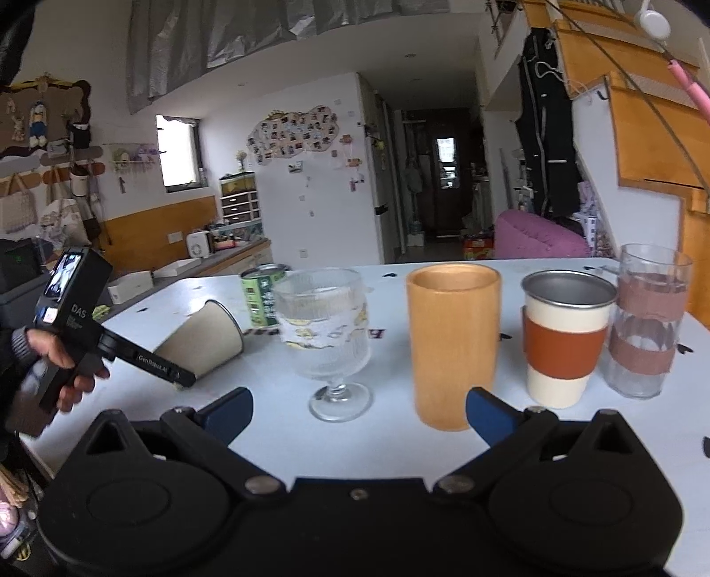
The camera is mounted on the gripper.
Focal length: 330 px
The Euclidean distance from the point at (528, 83) to the wooden cup near (452, 341) measures 111.5 cm.
Relative to the camera, the orange sleeve near (566, 341) sits at a depth of 20.0 cm.
The range from the camera to the wooden cup near (452, 341) is 20.3 cm.
In this image, the depth of the point at (537, 207) is roughly 104.2 cm.
